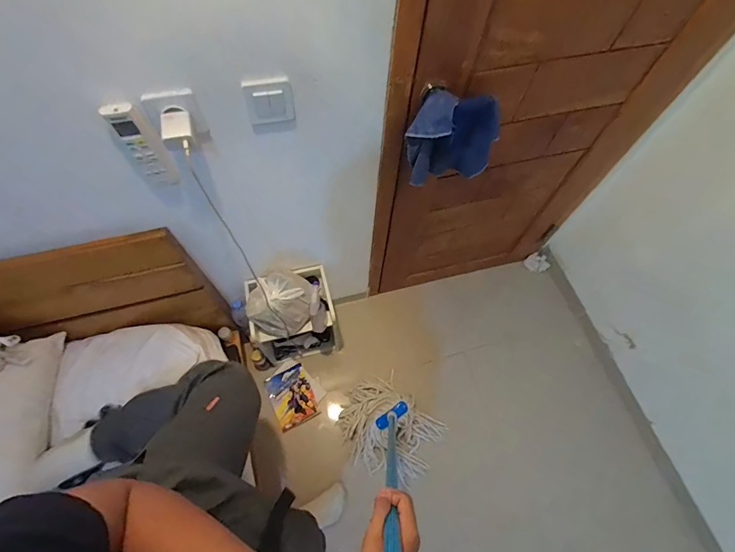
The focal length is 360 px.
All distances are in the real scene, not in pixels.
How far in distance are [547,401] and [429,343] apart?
1.540ft

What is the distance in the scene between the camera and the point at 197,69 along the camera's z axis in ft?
1.81

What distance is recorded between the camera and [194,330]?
3.885 ft

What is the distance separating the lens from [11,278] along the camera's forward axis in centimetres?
80.0

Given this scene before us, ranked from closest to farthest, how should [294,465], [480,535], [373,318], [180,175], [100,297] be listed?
[180,175] < [100,297] < [480,535] < [294,465] < [373,318]

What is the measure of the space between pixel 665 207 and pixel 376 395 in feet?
3.84

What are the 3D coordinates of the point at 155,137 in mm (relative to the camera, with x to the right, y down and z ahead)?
(-359, -235, 607)

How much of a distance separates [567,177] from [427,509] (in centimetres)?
120.3

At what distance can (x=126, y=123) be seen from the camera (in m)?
0.58

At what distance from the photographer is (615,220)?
1.30 metres

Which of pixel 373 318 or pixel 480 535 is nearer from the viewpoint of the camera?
pixel 480 535

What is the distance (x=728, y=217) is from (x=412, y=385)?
3.674 feet

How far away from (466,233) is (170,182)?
984 mm

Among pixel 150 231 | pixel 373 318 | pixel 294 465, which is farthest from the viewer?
pixel 373 318

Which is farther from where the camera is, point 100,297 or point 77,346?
point 77,346

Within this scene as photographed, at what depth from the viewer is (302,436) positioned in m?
1.35

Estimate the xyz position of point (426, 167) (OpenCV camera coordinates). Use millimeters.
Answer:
(127, -235, 778)

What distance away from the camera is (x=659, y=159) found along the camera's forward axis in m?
1.12

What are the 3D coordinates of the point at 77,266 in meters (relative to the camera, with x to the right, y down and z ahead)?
(-0.670, -0.023, 0.830)

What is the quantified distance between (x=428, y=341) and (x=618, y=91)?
1.02 meters

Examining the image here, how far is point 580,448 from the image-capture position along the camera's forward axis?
3.747 ft

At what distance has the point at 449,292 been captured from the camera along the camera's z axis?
151.6 centimetres

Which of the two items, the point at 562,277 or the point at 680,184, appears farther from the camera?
the point at 562,277
